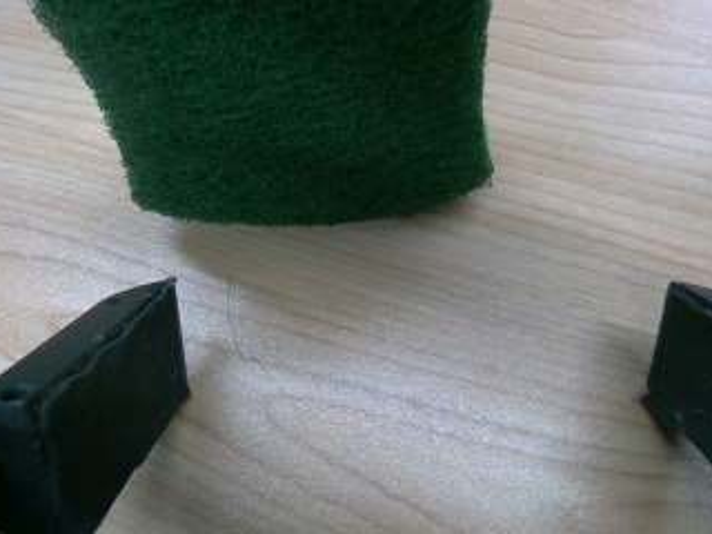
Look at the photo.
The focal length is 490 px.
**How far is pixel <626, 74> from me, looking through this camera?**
The photo places pixel <626, 74> at a depth of 5.2 in.

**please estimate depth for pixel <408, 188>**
The camera depth at pixel <408, 188> is 3.5 in.

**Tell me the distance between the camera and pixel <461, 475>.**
The z-distance from the camera to pixel <461, 475> is 3.5 in.

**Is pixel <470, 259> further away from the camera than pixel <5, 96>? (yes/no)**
No

